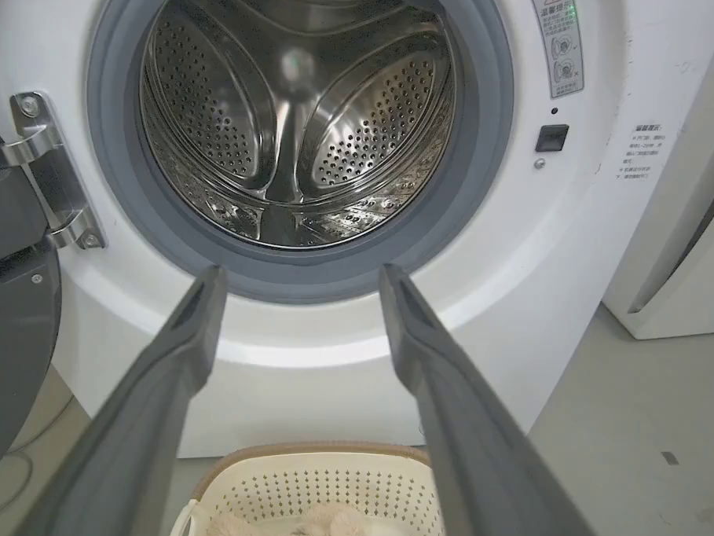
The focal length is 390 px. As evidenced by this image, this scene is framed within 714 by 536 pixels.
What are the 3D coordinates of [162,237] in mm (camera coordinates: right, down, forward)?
(-184, -28, 341)

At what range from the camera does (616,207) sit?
35.8 cm

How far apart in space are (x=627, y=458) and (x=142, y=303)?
0.72 m

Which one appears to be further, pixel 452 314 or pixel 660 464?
pixel 660 464

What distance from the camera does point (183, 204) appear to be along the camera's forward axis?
40.6 centimetres

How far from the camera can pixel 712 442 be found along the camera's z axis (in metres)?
0.63

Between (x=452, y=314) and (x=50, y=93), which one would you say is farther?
(x=452, y=314)

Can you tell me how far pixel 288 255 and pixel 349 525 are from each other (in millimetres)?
300

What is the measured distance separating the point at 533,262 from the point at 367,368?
0.696ft

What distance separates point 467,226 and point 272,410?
1.091 feet

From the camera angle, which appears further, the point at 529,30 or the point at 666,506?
the point at 666,506

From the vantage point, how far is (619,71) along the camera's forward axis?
0.29m

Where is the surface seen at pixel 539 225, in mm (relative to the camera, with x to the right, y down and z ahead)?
(171, -40, 382)

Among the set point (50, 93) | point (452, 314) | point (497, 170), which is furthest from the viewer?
point (452, 314)

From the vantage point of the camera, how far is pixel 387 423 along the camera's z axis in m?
0.54

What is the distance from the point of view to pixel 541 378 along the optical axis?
0.51m

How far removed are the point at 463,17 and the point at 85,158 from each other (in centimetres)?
31.2

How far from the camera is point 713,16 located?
270mm

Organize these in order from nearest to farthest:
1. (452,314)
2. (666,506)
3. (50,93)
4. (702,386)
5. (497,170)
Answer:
(50,93) < (497,170) < (452,314) < (666,506) < (702,386)

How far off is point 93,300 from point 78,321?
3.8 cm

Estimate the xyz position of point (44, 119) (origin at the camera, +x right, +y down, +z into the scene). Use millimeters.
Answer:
(-241, -115, 260)

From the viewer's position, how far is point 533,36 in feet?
0.92

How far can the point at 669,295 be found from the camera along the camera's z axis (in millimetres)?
705
